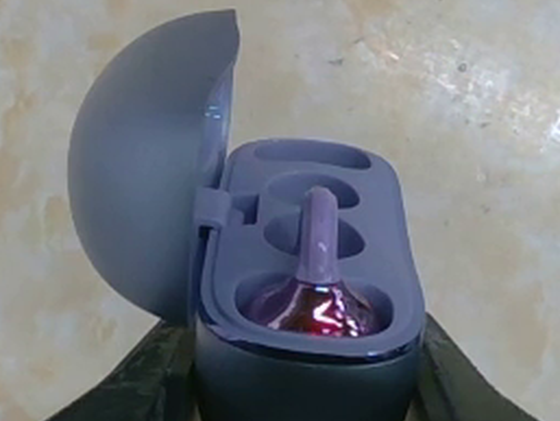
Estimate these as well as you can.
### What is the depth value of point (x=369, y=227)?
(A) 5.0 inches
(B) 10.5 inches
(C) 22.2 inches
(D) 46.9 inches
A

### For this image, determine the depth of point (x=327, y=269).
(A) 4.3 inches
(B) 8.8 inches
A

### The charging case seen at (x=303, y=398) and point (x=16, y=304): which one is nearer to the camera?
(A) the charging case seen at (x=303, y=398)
(B) point (x=16, y=304)
A

### Between point (x=90, y=402) and point (x=532, y=29), which is at greater depth?
(A) point (x=90, y=402)
(B) point (x=532, y=29)
B

### How far does point (x=550, y=219) lie from the point of view of this shot?
(A) 31.0 inches
(B) 20.2 inches
(C) 13.2 inches
C

### What distance separates point (x=343, y=99) from the camera?
(A) 3.2 inches
(B) 1.6 inches
(C) 13.4 inches
(D) 6.6 inches
C

